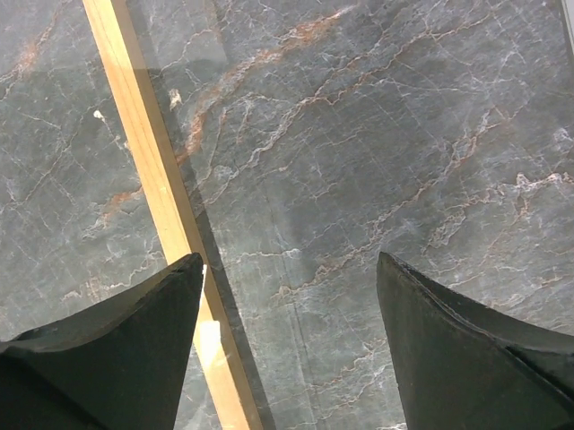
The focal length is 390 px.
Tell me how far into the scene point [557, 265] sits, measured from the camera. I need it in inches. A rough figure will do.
7 inches.

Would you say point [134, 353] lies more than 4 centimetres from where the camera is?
Yes.

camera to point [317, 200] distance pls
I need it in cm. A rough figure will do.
20 centimetres.

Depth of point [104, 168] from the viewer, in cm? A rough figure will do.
22 centimetres.

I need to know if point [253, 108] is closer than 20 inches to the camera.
Yes.

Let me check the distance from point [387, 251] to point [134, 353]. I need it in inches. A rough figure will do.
5 inches.

